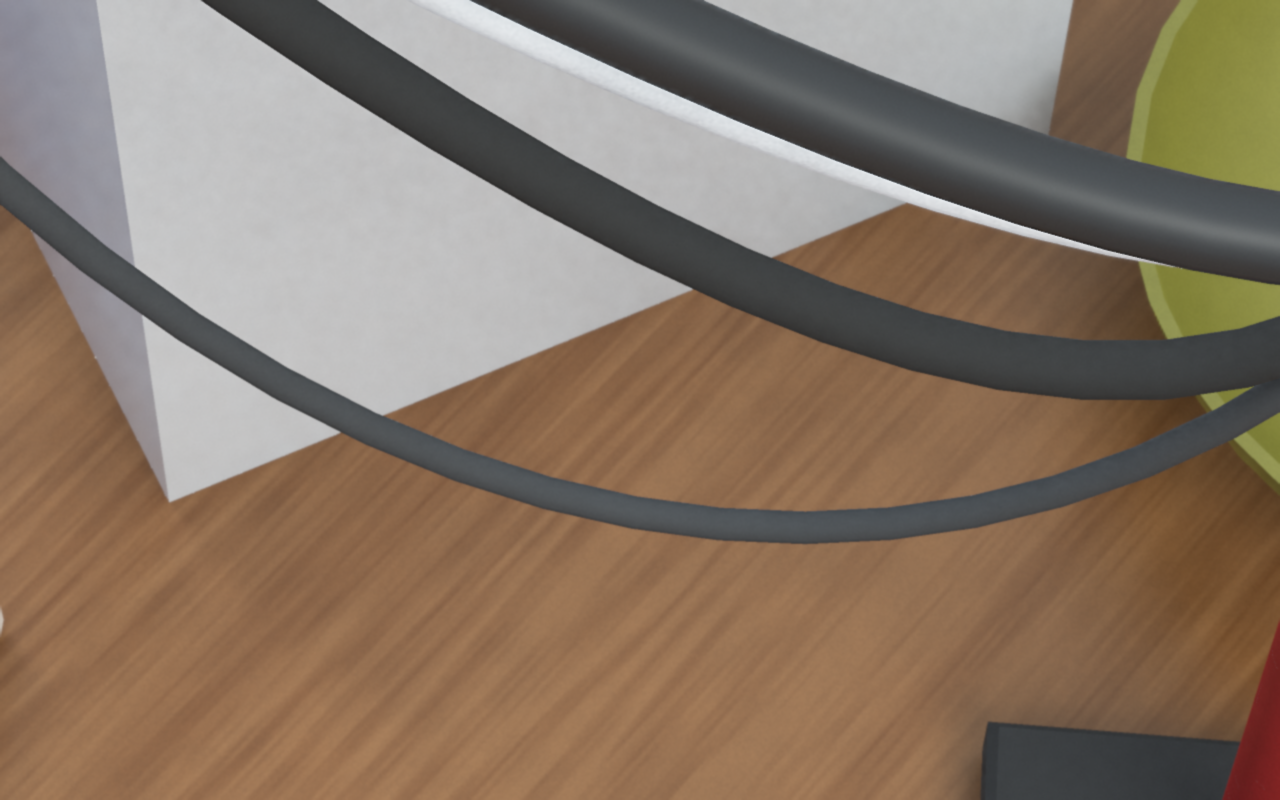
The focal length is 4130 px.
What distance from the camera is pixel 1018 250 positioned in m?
0.855

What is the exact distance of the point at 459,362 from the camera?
2.715 feet

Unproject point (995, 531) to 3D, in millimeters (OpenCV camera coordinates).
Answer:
(71, 26, 819)

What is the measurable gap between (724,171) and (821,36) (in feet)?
0.126

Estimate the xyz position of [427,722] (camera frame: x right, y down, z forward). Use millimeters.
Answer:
(-41, 62, 794)

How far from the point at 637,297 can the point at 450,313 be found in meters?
0.047

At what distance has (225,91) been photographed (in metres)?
0.717

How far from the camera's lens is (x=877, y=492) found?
2.701ft

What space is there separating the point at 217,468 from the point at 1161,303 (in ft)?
0.617

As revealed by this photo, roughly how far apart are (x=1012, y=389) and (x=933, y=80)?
0.225 metres

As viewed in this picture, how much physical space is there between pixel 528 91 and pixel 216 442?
10.2 centimetres

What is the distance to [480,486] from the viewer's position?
2.128 feet

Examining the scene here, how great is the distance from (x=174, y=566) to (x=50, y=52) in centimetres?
11.8

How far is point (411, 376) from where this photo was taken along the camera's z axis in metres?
0.823

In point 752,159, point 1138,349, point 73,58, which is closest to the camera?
point 1138,349

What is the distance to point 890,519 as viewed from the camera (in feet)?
2.135

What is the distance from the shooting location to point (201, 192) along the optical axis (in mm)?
738

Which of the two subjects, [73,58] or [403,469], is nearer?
[73,58]

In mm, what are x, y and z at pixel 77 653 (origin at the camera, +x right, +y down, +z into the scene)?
(-109, 49, 800)

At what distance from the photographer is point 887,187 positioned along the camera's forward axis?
0.570 m

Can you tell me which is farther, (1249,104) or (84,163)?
(1249,104)

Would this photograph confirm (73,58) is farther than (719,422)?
No

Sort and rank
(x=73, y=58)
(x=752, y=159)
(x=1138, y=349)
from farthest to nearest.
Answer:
(x=752, y=159) → (x=73, y=58) → (x=1138, y=349)
